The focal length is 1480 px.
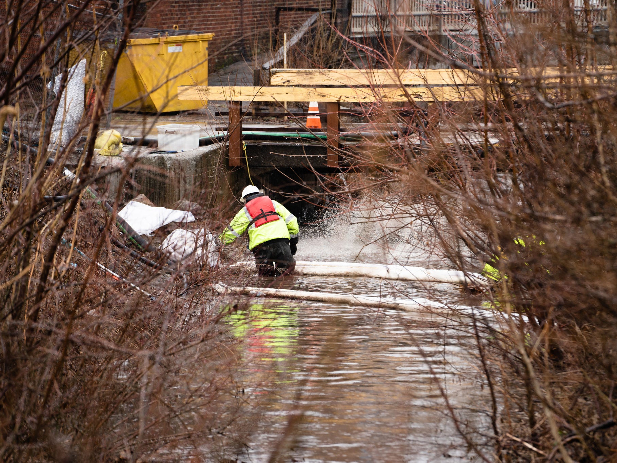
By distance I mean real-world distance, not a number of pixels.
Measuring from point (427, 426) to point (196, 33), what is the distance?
20.1 meters

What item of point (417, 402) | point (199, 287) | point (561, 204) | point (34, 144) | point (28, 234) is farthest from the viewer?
point (34, 144)

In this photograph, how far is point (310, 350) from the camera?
11.3 metres

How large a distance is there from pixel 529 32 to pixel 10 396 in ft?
9.15

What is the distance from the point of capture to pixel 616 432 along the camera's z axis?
21.3ft

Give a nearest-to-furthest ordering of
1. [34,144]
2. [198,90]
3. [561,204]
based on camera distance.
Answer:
[561,204] → [34,144] → [198,90]

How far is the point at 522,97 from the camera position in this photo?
9567 millimetres

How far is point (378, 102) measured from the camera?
13659 millimetres

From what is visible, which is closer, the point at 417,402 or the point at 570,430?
the point at 570,430

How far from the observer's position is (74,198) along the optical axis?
17.8 ft

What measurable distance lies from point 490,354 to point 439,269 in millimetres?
7872

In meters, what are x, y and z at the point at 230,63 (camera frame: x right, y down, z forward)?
(-2.00, -4.28, 37.96)

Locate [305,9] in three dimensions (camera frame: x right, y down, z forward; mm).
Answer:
(-73, -5642, 37783)

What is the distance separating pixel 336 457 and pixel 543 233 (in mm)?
2634

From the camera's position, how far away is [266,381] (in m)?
9.73

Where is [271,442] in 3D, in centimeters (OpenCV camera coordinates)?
(-20, 115, 807)

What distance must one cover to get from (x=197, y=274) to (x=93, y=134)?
18.4 ft

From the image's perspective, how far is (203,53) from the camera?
2835 centimetres

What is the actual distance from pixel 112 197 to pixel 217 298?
4.61 meters

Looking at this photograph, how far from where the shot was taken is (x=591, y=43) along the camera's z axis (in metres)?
5.28

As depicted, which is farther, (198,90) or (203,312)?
(198,90)

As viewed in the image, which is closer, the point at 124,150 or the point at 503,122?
the point at 503,122

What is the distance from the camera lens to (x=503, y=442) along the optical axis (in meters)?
6.57
